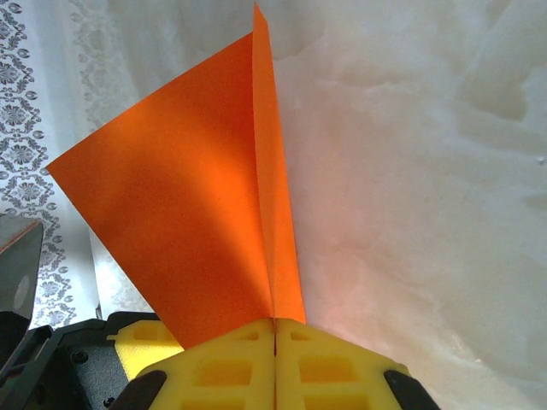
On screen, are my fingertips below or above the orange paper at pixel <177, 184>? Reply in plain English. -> The fingertips appear below the orange paper at pixel <177, 184> in the shot.
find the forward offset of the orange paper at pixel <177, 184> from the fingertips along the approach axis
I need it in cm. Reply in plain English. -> Moving straight along its axis, the tool tip reaches the level of the orange paper at pixel <177, 184> after 4.4 centimeters.
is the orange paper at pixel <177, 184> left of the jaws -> yes
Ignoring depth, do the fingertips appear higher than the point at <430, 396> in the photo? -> Yes.
